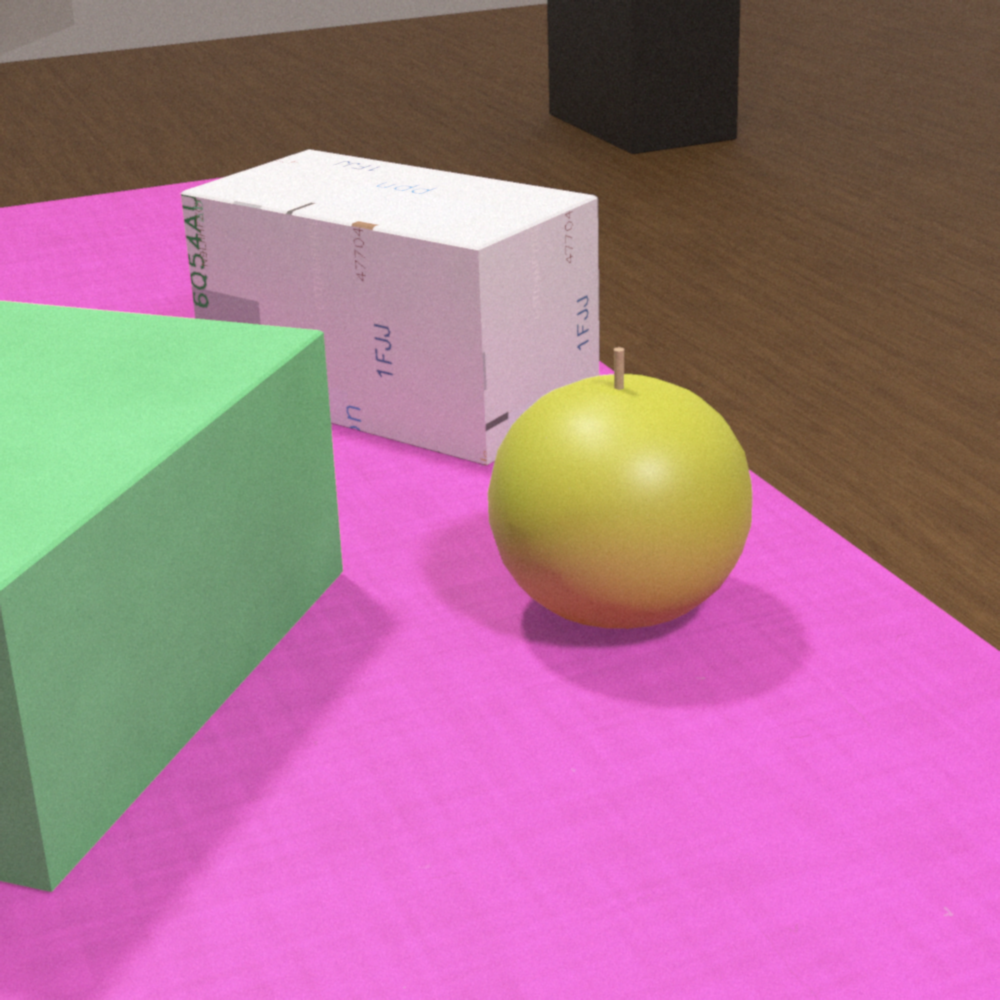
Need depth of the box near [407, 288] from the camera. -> ~53 centimeters.
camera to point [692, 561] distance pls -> ~42 centimeters.
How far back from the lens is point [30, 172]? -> ~364 centimeters.
